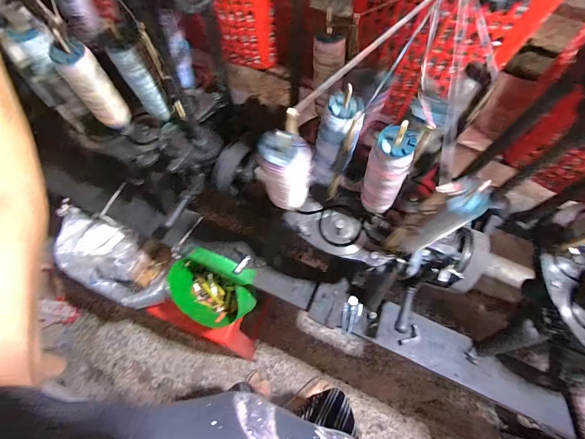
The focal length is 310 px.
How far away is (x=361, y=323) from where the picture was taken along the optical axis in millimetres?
665

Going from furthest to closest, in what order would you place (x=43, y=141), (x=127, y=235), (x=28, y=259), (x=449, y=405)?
1. (x=449, y=405)
2. (x=127, y=235)
3. (x=43, y=141)
4. (x=28, y=259)

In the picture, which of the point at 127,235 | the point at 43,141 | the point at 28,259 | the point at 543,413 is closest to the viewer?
the point at 28,259

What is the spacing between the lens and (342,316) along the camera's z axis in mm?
669

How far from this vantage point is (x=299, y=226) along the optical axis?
532mm

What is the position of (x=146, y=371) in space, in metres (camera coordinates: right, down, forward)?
(-0.547, 0.570, 1.174)

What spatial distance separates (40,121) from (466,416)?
1.593 metres

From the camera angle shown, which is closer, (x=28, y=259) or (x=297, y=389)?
(x=28, y=259)

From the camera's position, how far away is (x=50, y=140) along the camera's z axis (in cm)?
71.6

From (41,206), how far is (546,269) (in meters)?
0.691

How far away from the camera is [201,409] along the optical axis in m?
0.284

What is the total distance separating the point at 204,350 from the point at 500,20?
1288 mm

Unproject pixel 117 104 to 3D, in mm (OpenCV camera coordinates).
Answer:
(-299, -198, 536)

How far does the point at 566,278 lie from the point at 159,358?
49.21 inches

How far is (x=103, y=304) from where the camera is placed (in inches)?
51.38

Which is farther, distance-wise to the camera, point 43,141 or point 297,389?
point 297,389

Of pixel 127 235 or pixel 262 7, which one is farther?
pixel 127 235

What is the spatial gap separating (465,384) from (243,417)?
53.6 centimetres

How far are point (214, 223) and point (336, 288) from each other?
0.324 m

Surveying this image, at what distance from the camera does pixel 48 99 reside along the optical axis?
0.521 m

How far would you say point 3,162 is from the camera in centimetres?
26.9

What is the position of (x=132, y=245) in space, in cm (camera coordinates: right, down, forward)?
(-42.7, 7.1, 83.6)

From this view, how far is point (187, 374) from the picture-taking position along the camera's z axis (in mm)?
1169
